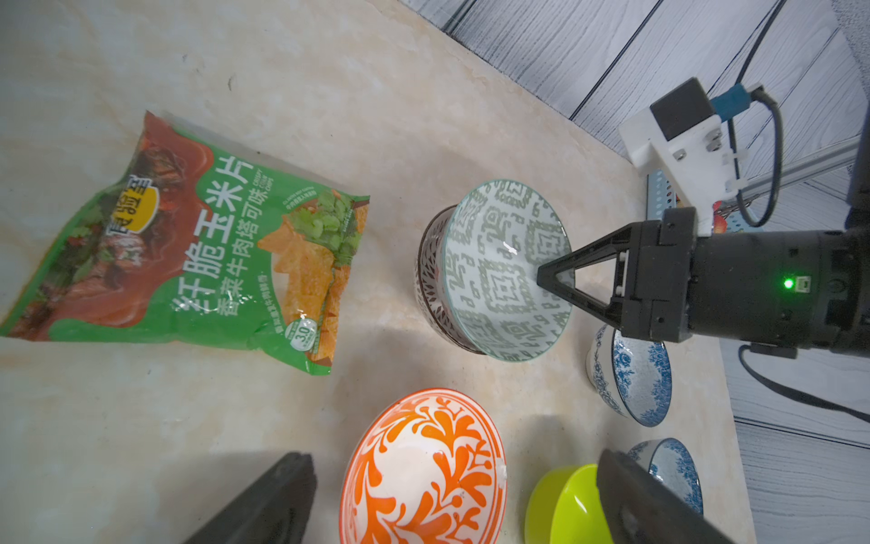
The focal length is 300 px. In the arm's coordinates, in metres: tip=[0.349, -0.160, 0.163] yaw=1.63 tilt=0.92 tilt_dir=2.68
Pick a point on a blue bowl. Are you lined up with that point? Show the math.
Blue bowl: at (626, 363)
Where the gripper would land if lowered straight down: (330, 415)
Offset right in the image ~ 0.343 m
Offset up in the image ~ 0.041 m
Image right, in the arm's axes = (cos(yaw), sin(yaw)) = (cos(1.63), sin(1.63)) = (-0.059, 0.998)
Image up, in the arm's axes = (-sin(yaw), cos(yaw)) = (-0.998, -0.059)
Move = offset right * image right + offset up * image up = 0.343 * (-0.059, 0.998) + 0.041 * (-0.998, -0.059) = (-0.061, 0.340) m
New position = tip + move = (0.349, -0.160) + (-0.061, 0.340) = (0.288, 0.180) m
Length of the move = sqrt((-0.061)**2 + 0.340**2) = 0.345 m
Lined up (within 0.02 m)? 0.345 >= 0.02, so no
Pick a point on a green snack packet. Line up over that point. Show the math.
Green snack packet: at (206, 254)
Where the gripper would land if lowered straight down: (330, 415)
Offset right in the image ~ -0.082 m
Offset up in the image ~ 0.084 m
Image right, in the arm's axes = (cos(yaw), sin(yaw)) = (cos(1.63), sin(1.63)) = (-0.059, 0.998)
Image up, in the arm's axes = (-sin(yaw), cos(yaw)) = (-0.998, -0.059)
Move = offset right * image right + offset up * image up = -0.082 * (-0.059, 0.998) + 0.084 * (-0.998, -0.059) = (-0.079, -0.087) m
New position = tip + move = (0.349, -0.160) + (-0.079, -0.087) = (0.270, -0.247) m
Length of the move = sqrt((-0.079)**2 + (-0.087)**2) = 0.118 m
Already lined up (within 0.02 m)? 0.118 >= 0.02, so no
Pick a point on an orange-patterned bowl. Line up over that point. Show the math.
Orange-patterned bowl: at (427, 471)
Where the gripper would land if lowered straight down: (330, 415)
Offset right in the image ~ 0.071 m
Offset up in the image ~ -0.038 m
Image right, in the arm's axes = (cos(yaw), sin(yaw)) = (cos(1.63), sin(1.63)) = (-0.059, 0.998)
Image up, in the arm's axes = (-sin(yaw), cos(yaw)) = (-0.998, -0.059)
Move = offset right * image right + offset up * image up = 0.071 * (-0.059, 0.998) + (-0.038) * (-0.998, -0.059) = (0.034, 0.073) m
New position = tip + move = (0.349, -0.160) + (0.034, 0.073) = (0.383, -0.087) m
Length of the move = sqrt(0.034**2 + 0.073**2) = 0.081 m
Already lined up (within 0.02 m)? 0.081 >= 0.02, so no
